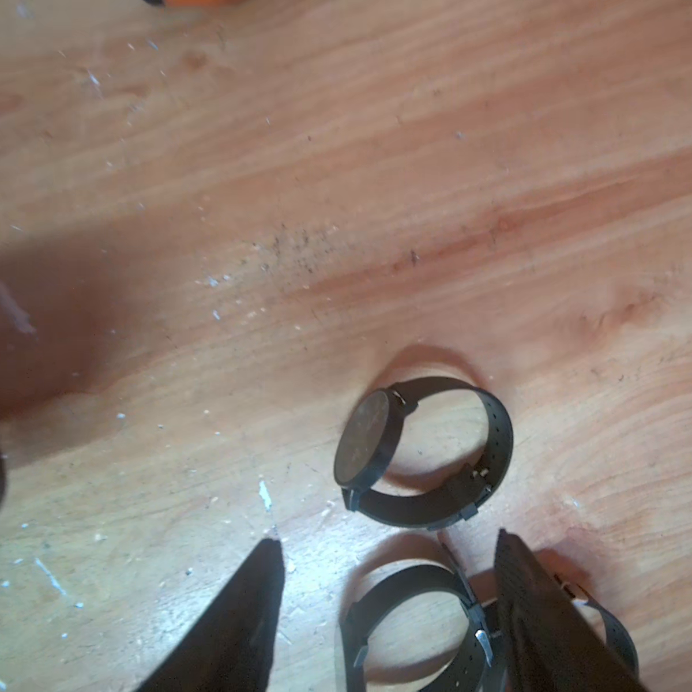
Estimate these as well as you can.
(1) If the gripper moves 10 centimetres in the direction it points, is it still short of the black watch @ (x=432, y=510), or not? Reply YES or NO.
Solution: NO
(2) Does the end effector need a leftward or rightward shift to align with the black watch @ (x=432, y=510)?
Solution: right
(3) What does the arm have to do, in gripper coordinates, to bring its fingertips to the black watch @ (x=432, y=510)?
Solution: 1.7 centimetres to the right; 5.0 centimetres down; 5.7 centimetres forward
